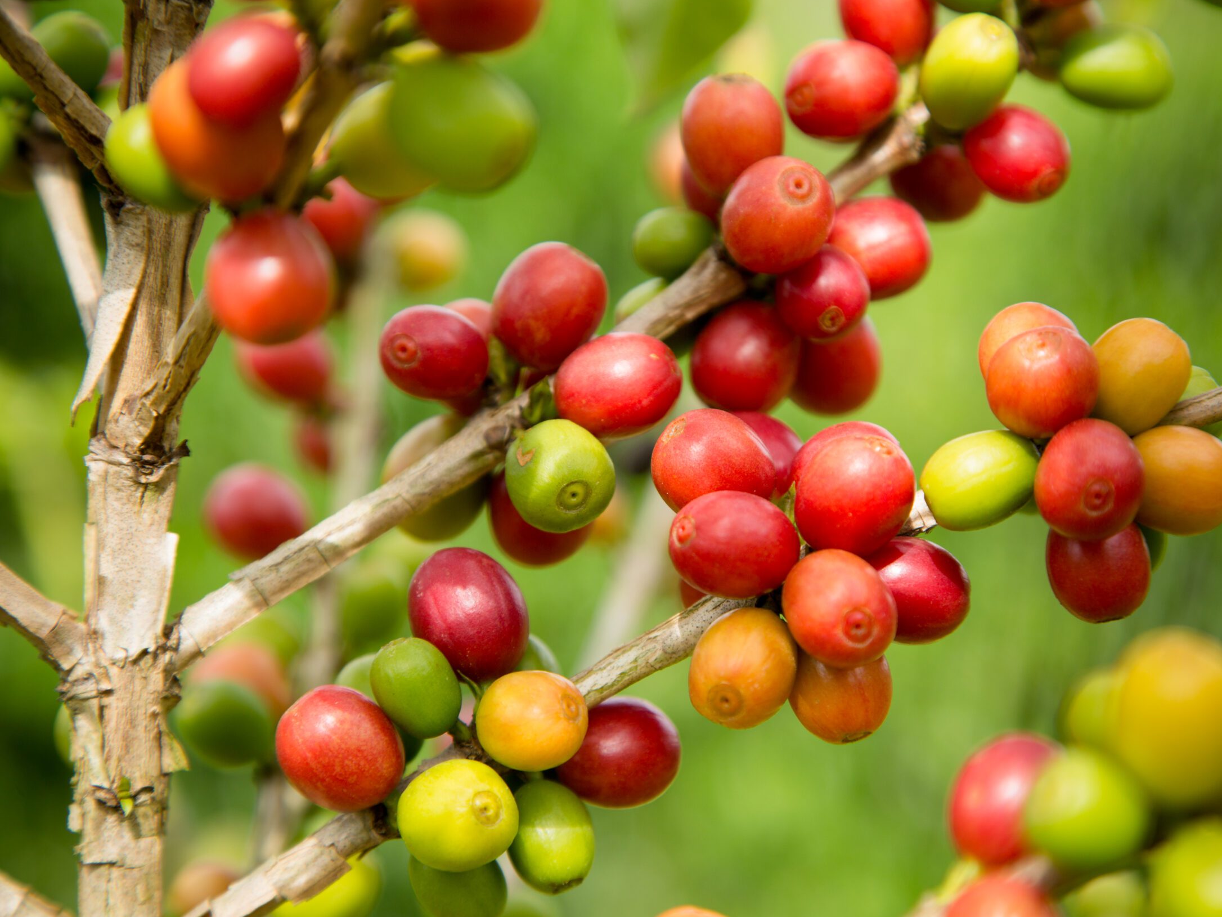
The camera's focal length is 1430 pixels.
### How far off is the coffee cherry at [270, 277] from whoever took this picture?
14.6 cm

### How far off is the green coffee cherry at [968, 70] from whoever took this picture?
18.4 cm

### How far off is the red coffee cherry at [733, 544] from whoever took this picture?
15.5 cm

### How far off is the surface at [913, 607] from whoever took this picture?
16.5 cm

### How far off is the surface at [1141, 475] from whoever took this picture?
15.7 cm

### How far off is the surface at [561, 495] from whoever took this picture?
17.3 cm

